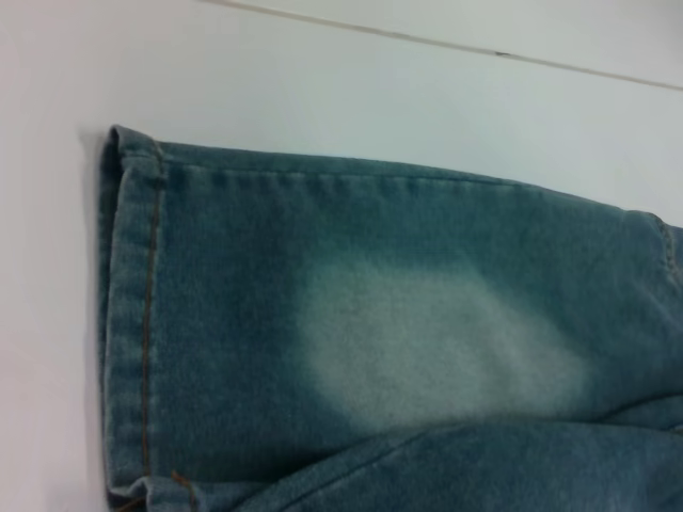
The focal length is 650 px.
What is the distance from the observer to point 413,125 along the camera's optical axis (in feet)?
1.314

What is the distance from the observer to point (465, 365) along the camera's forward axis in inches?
12.97

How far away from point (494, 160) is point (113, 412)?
29.6 cm

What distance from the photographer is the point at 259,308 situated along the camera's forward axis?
0.923 ft

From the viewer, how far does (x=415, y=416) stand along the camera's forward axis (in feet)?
0.977

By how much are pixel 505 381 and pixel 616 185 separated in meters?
0.241

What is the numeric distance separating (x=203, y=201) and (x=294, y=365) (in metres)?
0.083

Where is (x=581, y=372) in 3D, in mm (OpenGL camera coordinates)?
(135, -62, -360)

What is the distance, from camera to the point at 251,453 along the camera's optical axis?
0.798 feet

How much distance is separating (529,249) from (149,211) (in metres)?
0.234

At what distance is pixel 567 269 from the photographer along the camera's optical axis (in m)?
0.404

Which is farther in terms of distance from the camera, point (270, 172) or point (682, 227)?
point (682, 227)

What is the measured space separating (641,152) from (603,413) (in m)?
0.280

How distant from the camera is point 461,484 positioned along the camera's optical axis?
10.40 inches

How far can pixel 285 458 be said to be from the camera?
25.0cm

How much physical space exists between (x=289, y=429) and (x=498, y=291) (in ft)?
0.546

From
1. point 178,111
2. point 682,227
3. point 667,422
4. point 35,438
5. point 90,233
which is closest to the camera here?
point 35,438

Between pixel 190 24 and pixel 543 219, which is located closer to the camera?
pixel 190 24

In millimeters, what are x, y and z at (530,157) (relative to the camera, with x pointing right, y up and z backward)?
(136, 71, -454)

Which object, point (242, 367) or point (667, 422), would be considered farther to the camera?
point (667, 422)

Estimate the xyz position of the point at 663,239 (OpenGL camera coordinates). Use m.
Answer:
(0.226, 0.014, -0.453)

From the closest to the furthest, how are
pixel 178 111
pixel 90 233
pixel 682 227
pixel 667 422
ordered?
pixel 90 233 → pixel 178 111 → pixel 667 422 → pixel 682 227

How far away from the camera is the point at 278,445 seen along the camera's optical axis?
249 mm
